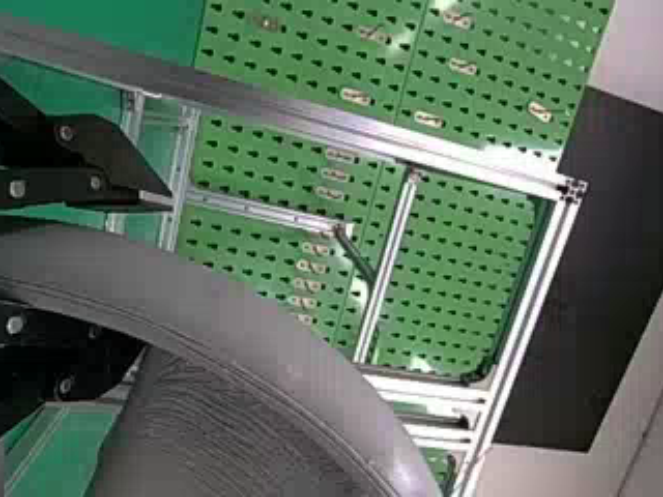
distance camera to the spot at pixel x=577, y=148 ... 130.3 cm.
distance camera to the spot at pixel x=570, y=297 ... 144.1 cm.
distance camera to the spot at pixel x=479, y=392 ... 37.5 cm.
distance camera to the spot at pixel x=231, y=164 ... 110.7 cm.
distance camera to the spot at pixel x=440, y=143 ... 31.9 cm.
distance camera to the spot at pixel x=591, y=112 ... 128.4 cm.
